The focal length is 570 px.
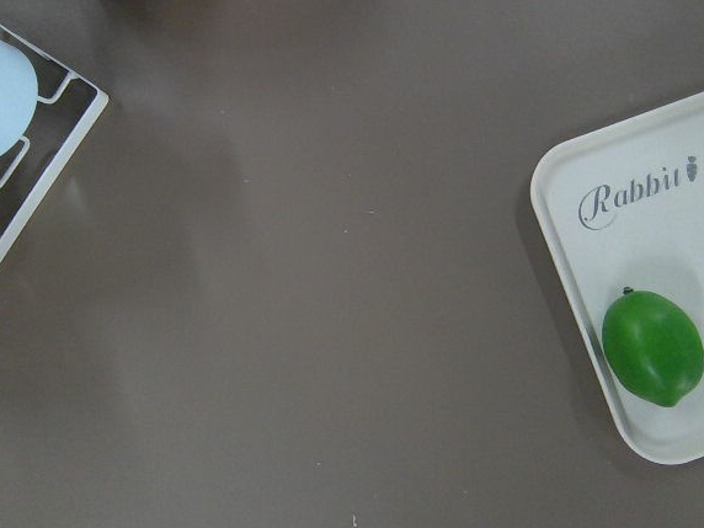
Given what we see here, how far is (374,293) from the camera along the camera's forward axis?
0.390 meters

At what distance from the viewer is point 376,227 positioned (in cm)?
39.2

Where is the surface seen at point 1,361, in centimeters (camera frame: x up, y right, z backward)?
(-6.8, -24.4, -39.8)

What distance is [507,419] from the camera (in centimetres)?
38.3

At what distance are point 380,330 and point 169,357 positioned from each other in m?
0.146

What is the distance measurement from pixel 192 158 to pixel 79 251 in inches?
4.04

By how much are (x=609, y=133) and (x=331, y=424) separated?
272mm

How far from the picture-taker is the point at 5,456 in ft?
1.296

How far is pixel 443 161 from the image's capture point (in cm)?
39.2

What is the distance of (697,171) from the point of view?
384 mm

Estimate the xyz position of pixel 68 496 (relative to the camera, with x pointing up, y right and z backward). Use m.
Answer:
(-0.159, -0.194, -0.392)

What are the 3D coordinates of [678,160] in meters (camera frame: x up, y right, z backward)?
(0.070, 0.220, -0.385)

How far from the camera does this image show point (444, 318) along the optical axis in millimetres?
387

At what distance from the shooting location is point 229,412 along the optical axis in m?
0.390

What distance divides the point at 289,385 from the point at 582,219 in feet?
0.746

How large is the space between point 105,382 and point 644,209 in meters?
0.385

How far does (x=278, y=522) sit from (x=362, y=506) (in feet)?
0.188

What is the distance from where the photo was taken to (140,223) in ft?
1.307
